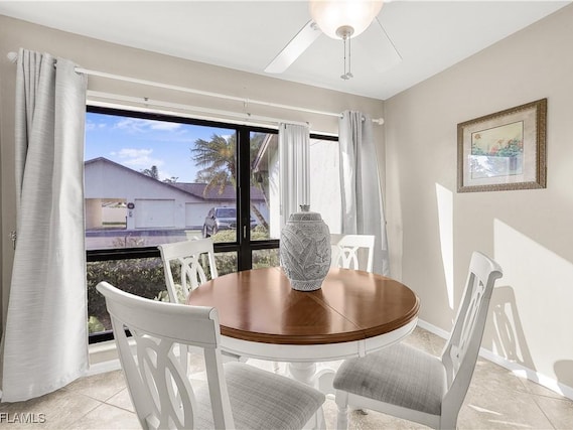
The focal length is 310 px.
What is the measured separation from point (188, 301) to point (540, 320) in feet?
7.52

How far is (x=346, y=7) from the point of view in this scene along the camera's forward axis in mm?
1220

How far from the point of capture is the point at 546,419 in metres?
1.68

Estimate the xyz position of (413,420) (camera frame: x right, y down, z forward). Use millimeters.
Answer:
(485, 783, 1149)

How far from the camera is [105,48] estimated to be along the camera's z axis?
7.53 ft

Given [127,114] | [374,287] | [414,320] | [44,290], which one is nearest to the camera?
[414,320]

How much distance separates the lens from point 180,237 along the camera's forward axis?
266 cm

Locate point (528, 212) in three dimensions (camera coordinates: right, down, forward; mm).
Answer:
(1706, -14, 2094)

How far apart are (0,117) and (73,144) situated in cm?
43

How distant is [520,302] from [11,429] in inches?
128

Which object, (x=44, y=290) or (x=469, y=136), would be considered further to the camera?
(x=469, y=136)

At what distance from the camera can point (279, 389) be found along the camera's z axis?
1133mm

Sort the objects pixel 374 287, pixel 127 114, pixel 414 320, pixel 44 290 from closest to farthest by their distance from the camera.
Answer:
pixel 414 320
pixel 374 287
pixel 44 290
pixel 127 114

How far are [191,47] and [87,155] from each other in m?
1.14

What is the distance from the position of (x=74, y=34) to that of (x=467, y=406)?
355 cm

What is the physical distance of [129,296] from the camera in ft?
2.55

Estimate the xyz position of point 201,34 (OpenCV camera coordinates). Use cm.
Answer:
(-60, -129, 221)

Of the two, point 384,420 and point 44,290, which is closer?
point 384,420

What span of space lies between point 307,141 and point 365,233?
108cm

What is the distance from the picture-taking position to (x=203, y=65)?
260cm

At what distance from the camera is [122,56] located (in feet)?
7.70

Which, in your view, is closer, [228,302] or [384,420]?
[228,302]

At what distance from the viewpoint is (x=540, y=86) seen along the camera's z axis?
6.58ft
